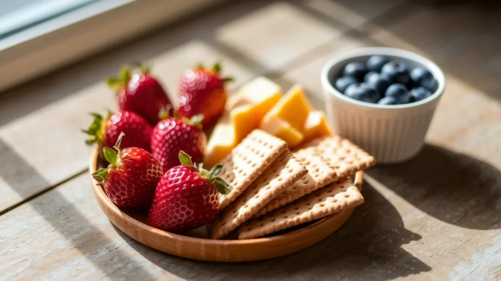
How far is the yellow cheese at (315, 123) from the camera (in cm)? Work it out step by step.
Endpoints: (313, 109), (313, 139)
Real span ≈ 1.9 cm
Apparent span = 139 - 109 = 30 px
Focal length ≈ 1060 px
Distance = focal length * real span / apparent span = 1060 * 1.9 / 30 = 67.1 cm
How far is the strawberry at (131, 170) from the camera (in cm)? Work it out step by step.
Endpoints: (103, 150), (155, 189)
Real span ≈ 3.8 cm
Apparent span = sqrt((155 - 103)^2 + (189 - 150)^2) = 65 px
Distance = focal length * real span / apparent span = 1060 * 3.8 / 65 = 62.0 cm
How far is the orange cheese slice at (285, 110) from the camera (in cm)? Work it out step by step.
Endpoints: (263, 120), (302, 87)
Real span ≈ 3.2 cm
Apparent span = sqrt((302 - 263)^2 + (120 - 87)^2) = 51 px
Distance = focal length * real span / apparent span = 1060 * 3.2 / 51 = 66.5 cm
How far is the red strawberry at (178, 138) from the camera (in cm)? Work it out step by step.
Endpoints: (163, 112), (164, 171)
Real span ≈ 3.6 cm
Apparent span = sqrt((164 - 163)^2 + (171 - 112)^2) = 59 px
Distance = focal length * real span / apparent span = 1060 * 3.6 / 59 = 64.7 cm
